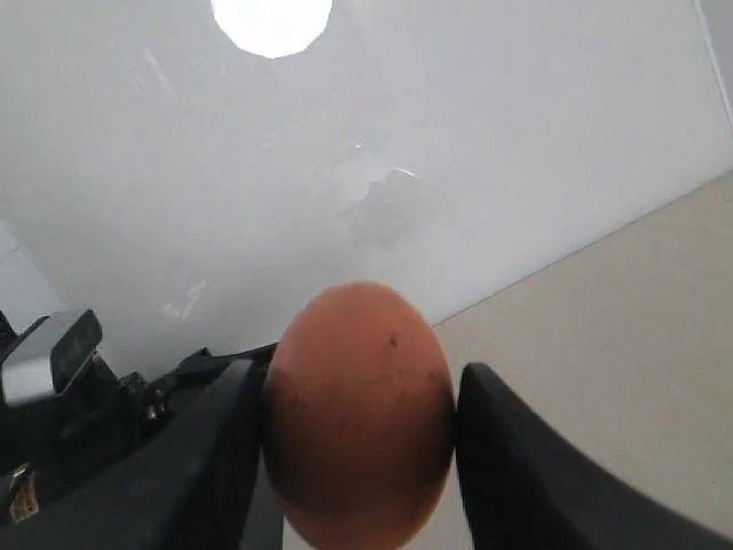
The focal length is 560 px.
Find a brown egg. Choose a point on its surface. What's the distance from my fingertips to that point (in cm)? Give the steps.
Where the fingertips would meet: at (362, 401), depth ≈ 12.0 cm
Brown egg: at (360, 390), depth ≈ 10.1 cm
Forward = object depth - fingertip depth = 10.1 - 12.0 = -1.9 cm
Right of the fingertips ≈ 0.0 cm
Down from the fingertips ≈ -0.7 cm
Straight-line distance = sqrt(forward^2 + right^2 + down^2) = sqrt((-1.9)^2 + 0.0^2 + (-0.7)^2) = 2.0 cm
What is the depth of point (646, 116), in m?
0.747
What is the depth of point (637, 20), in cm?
70.0
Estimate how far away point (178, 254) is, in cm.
70.1
